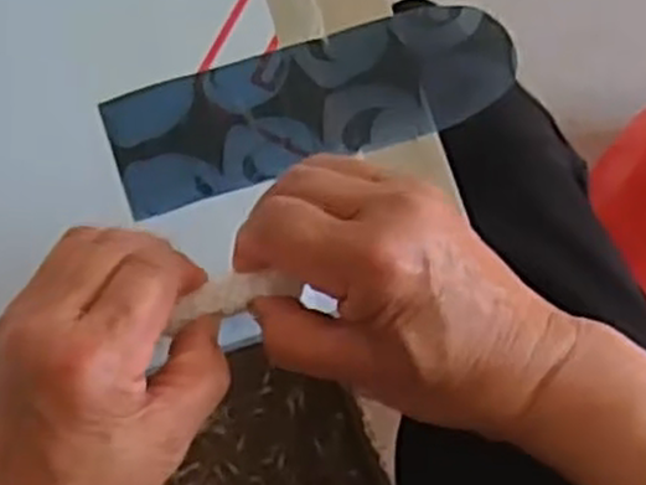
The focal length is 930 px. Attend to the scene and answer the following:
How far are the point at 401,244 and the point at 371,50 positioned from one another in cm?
17.4

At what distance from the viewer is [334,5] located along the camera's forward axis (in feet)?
1.456

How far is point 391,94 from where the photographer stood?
1.426ft

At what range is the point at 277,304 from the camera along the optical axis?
1.106 ft

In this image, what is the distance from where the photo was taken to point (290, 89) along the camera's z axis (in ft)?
1.428

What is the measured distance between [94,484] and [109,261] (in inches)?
2.83

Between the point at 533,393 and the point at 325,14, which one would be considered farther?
the point at 325,14

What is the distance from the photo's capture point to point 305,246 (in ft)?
0.997

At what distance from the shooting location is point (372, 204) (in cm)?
30.8

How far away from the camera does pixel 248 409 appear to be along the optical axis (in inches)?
33.01

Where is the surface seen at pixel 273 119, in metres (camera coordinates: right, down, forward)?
(-0.023, -0.057, 0.432)

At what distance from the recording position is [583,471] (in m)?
0.302

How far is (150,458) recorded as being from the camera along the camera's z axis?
308 millimetres

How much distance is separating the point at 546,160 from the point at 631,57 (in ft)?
1.564

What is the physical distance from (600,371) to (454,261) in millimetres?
59

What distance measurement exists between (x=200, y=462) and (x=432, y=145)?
1.604 ft

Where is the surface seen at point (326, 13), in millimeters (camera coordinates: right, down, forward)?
(2, -110, 443)

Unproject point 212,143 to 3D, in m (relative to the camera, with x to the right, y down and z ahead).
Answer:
(-0.051, -0.046, 0.428)

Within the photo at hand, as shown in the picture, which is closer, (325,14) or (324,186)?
(324,186)

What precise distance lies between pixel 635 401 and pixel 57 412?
0.180 m
